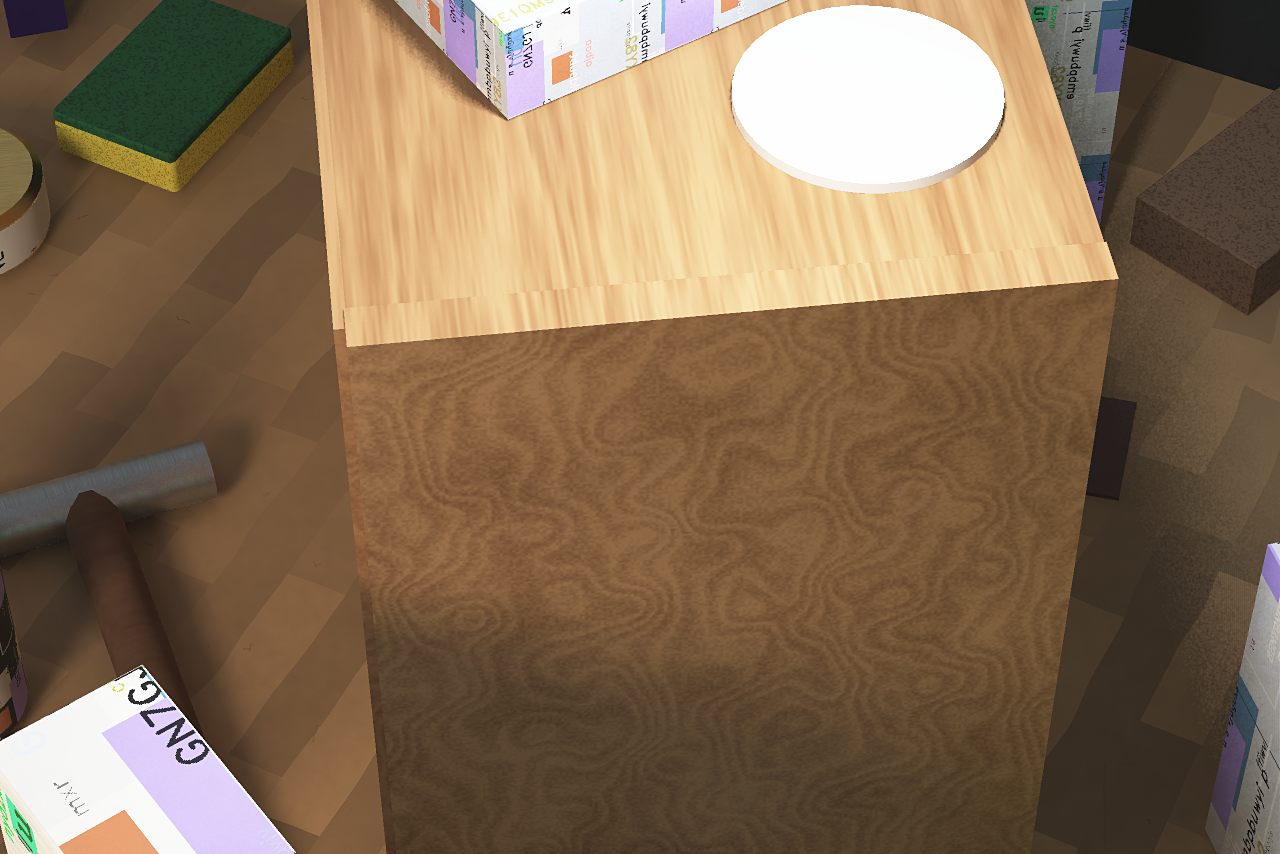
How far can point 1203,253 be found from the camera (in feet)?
4.764

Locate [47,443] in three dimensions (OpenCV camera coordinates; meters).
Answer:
(-0.265, 0.007, 1.399)

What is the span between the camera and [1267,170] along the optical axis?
147.6 cm

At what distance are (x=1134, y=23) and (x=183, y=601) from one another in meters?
0.651

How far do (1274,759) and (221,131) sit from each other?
0.631 metres

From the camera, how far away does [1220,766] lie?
122.1 centimetres

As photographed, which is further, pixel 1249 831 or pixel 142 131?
pixel 142 131

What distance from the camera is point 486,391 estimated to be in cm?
92.9

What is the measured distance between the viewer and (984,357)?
0.945 meters

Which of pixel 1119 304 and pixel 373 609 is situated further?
pixel 1119 304

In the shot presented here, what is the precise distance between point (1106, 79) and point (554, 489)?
20.84 inches

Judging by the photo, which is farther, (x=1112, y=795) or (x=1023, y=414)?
(x=1112, y=795)

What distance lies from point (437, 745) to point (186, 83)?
0.573 metres

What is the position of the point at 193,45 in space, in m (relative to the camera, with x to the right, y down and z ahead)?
(-0.221, -0.189, 1.548)

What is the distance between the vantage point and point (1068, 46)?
138.7cm

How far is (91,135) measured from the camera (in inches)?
59.55

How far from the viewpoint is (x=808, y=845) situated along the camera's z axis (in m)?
1.118
